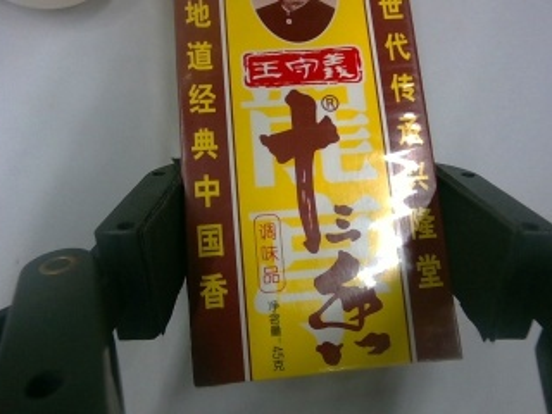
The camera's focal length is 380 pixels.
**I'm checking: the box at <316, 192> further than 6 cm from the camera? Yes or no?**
Yes.

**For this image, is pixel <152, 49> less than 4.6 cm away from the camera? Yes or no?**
No.

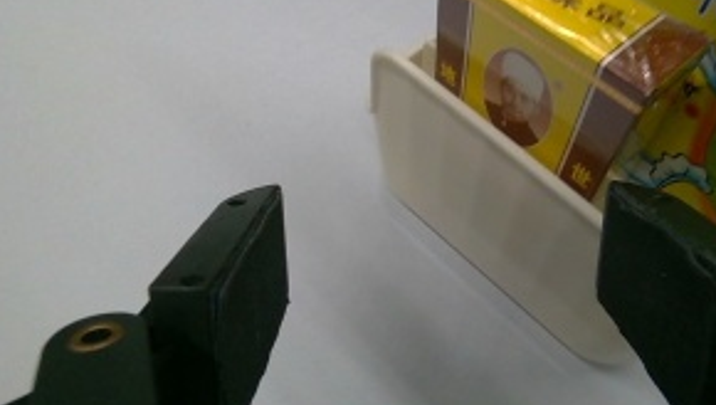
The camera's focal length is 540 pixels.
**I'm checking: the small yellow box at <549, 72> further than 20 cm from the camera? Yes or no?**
No.

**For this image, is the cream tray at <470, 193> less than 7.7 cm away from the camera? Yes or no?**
No.

